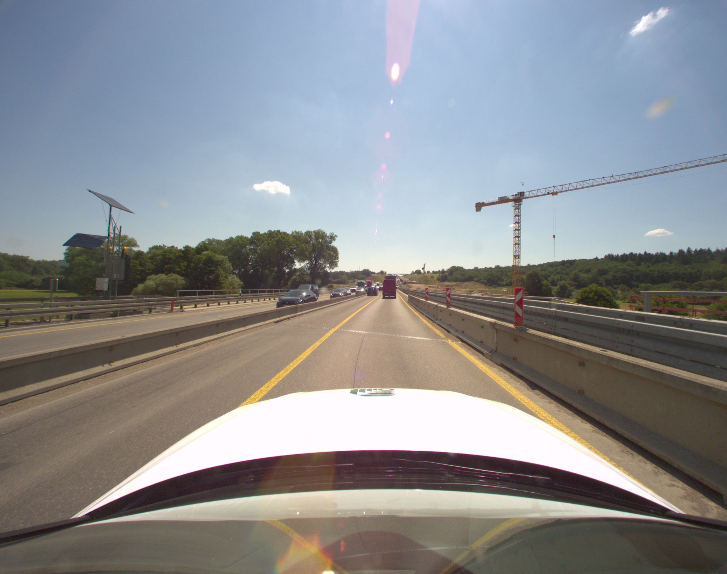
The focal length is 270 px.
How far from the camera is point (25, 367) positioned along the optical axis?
3736 mm

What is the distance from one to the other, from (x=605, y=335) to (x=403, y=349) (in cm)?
380

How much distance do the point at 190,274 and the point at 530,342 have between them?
301 ft

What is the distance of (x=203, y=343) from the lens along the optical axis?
7.13 metres

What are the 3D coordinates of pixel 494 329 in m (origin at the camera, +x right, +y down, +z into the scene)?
(2.64, 0.92, 5.74)

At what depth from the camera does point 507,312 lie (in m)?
7.30

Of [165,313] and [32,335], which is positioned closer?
[32,335]

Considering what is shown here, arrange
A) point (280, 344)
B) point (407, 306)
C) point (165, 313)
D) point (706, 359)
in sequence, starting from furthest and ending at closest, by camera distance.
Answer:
1. point (407, 306)
2. point (165, 313)
3. point (280, 344)
4. point (706, 359)

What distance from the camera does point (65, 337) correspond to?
844cm

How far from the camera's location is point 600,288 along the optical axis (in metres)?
54.1

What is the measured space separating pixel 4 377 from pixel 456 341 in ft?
27.4

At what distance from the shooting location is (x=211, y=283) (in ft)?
253

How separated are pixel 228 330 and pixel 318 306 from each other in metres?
10.6

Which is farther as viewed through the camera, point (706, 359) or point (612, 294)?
point (612, 294)

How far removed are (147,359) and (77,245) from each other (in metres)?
12.1

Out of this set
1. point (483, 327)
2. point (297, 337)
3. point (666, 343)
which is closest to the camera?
point (666, 343)

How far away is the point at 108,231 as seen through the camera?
1409 cm

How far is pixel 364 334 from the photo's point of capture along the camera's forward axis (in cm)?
877

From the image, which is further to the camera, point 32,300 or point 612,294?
point 612,294

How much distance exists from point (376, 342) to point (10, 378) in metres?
6.30

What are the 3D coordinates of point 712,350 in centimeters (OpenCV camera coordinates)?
(343, 64, 271)

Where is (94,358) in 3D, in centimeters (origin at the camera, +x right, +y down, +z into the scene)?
(-465, 122, 461)

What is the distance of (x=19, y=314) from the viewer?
32.5 feet
